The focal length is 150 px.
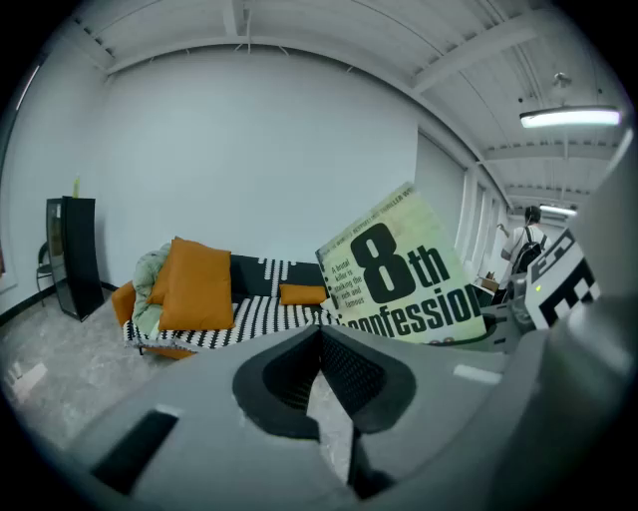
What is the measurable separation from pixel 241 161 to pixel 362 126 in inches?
45.21

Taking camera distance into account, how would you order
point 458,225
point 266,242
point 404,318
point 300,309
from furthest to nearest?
point 458,225
point 266,242
point 300,309
point 404,318

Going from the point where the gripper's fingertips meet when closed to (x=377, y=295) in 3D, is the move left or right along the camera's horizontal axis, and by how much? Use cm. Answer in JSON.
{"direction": "right", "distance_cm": 5.8}

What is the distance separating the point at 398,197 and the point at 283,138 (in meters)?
1.30

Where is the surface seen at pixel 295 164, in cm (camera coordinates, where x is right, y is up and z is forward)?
(-20.4, 72.2, 110.4)

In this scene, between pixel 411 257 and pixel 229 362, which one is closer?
pixel 229 362

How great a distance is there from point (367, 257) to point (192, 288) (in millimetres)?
893

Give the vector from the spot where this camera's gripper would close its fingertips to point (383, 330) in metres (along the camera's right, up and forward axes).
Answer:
(0.065, -0.038, 0.048)

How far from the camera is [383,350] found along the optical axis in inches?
2.64

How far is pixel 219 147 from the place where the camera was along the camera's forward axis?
90.1 cm

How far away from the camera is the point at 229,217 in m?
1.05

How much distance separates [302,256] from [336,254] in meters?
1.10

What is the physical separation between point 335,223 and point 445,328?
1.25 m

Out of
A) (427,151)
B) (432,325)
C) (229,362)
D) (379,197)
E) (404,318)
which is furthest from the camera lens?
(427,151)

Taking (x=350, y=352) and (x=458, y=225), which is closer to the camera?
(x=350, y=352)

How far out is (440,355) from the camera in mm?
53

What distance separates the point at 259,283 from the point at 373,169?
57.36 inches

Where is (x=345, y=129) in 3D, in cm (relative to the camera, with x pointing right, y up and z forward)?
(22.4, 113.4, 113.5)

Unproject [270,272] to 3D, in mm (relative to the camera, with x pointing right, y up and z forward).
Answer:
(-404, -159, 1169)

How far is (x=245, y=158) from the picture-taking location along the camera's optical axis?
0.98 metres

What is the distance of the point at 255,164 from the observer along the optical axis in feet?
3.34

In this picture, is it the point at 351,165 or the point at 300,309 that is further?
the point at 351,165

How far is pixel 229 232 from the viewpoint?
3.541ft

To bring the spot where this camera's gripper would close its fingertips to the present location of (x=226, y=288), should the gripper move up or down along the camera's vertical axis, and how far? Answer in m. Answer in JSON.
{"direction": "down", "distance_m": 0.159}

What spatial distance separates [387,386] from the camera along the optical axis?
0.04 metres

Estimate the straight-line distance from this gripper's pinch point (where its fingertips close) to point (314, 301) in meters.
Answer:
1.07

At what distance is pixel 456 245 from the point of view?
219.0cm
